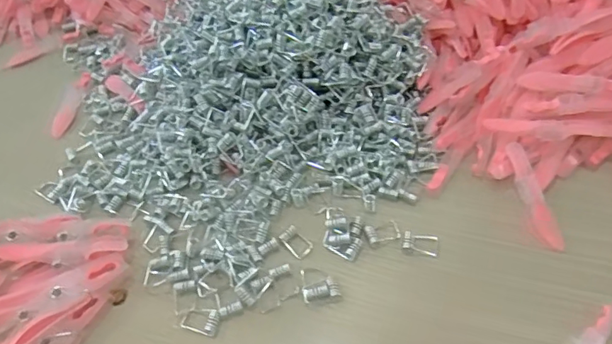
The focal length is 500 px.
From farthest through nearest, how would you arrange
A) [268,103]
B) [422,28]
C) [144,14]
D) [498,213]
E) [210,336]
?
[144,14] > [422,28] > [268,103] > [498,213] > [210,336]

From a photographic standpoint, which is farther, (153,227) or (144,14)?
(144,14)

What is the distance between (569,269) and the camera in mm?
312

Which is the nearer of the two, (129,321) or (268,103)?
(129,321)

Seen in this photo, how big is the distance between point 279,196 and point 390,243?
8.6 cm

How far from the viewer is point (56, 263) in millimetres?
325

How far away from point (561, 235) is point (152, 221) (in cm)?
27.8

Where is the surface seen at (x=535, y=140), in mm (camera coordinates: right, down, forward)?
(167, -23, 365)

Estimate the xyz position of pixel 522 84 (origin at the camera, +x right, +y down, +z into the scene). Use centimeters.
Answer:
(16.5, -6.6, 38.1)

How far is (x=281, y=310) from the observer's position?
311 mm

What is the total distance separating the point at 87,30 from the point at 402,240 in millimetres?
395

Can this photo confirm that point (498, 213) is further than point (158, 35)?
No

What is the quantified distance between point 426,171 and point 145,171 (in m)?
0.211

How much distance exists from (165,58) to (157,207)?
0.139 meters

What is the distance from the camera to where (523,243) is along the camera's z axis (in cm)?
32.9

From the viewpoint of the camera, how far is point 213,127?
38.4 cm

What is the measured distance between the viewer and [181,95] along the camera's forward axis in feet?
1.306

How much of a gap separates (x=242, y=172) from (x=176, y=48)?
13.7 centimetres

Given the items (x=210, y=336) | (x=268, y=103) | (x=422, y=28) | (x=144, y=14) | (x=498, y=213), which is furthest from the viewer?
(x=144, y=14)

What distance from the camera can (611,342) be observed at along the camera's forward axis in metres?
0.280

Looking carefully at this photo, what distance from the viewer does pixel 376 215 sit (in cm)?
34.9

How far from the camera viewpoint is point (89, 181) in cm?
38.0

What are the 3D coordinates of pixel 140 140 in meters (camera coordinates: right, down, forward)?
(-0.132, -0.025, 0.399)
